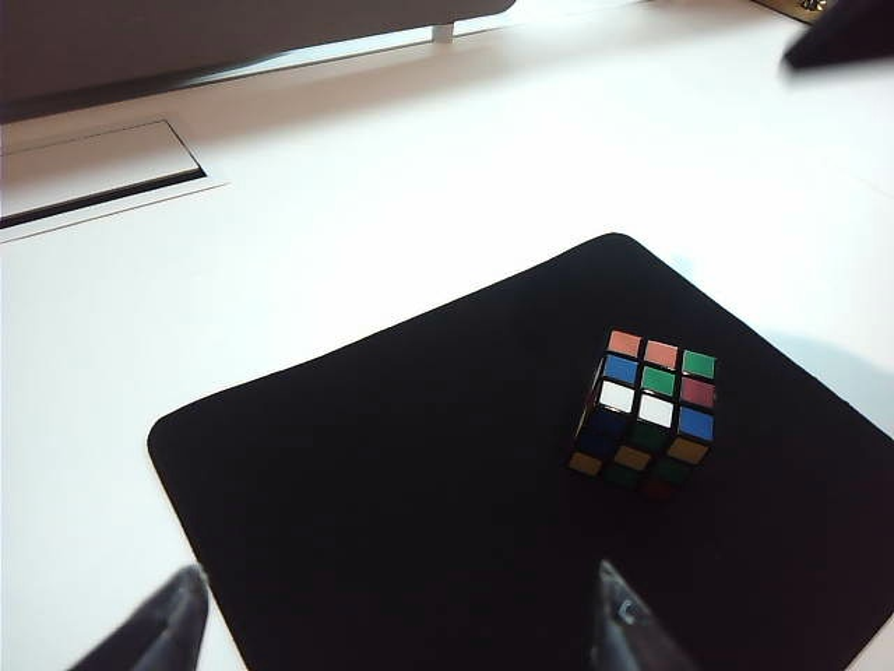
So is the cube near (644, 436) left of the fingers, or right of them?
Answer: right
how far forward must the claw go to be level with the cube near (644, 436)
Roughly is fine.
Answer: 18cm.
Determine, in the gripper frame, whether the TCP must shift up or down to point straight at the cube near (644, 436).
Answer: Down.
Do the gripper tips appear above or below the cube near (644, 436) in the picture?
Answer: Below.
